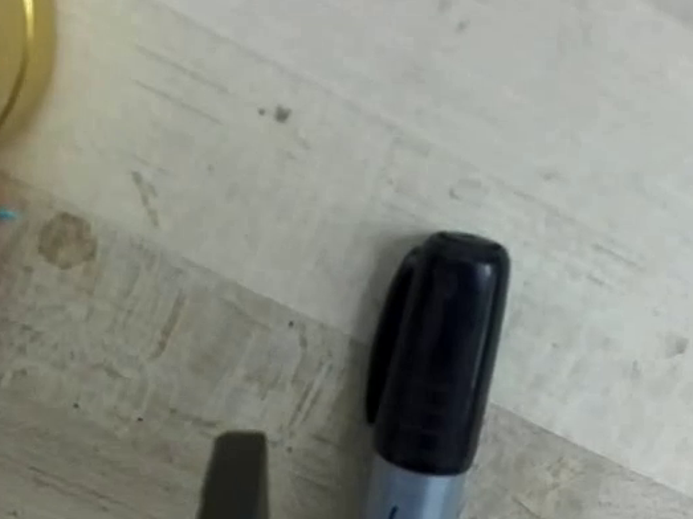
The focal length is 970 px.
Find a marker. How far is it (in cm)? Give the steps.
Location: (440, 321)
Edges: (372, 429), (475, 448)
Span in the image = √((475 − 372)² + (448 − 429)²) = 105 px
Physical span ≈ 2.2 cm
Depth = focal length × physical span ÷ span in the image = 970 × 2.2 ÷ 105 = 20.3 cm
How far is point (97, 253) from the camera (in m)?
0.21
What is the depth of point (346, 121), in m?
0.20
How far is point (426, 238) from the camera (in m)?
0.21
